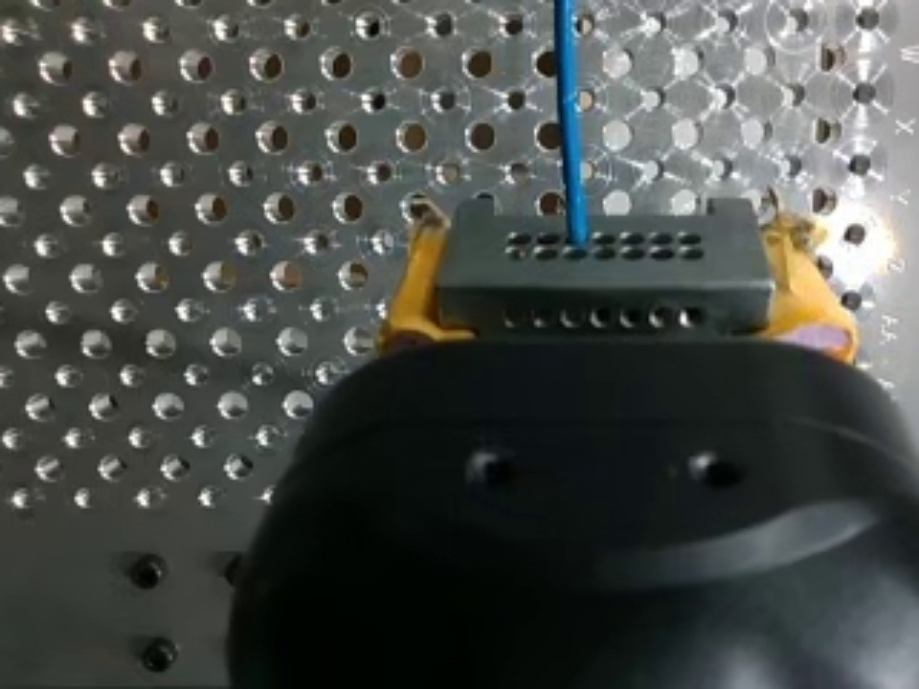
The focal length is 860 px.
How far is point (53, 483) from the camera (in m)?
0.274
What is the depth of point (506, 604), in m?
0.068
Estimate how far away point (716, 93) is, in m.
0.252
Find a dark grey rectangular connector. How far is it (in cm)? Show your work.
Position in the image: (670, 277)
Edge pixels: (440, 269), (767, 266)
Apparent span = sqrt((767 - 440)**2 + (269 - 266)**2) = 327 px
Real span ~ 4.7 cm
Distance from the camera = focal length * real span / apparent span = 860 * 4.7 / 327 = 12.4 cm
